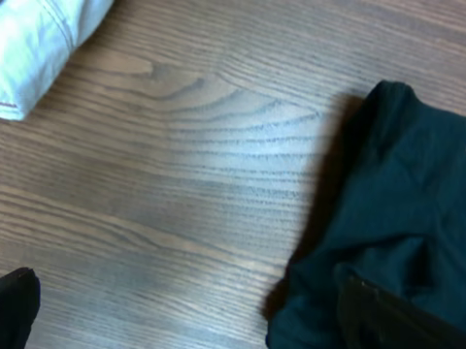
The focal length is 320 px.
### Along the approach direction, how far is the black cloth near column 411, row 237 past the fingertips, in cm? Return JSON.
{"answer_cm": 11.6}

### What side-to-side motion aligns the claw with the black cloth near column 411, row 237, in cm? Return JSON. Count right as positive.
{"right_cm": 16.2}

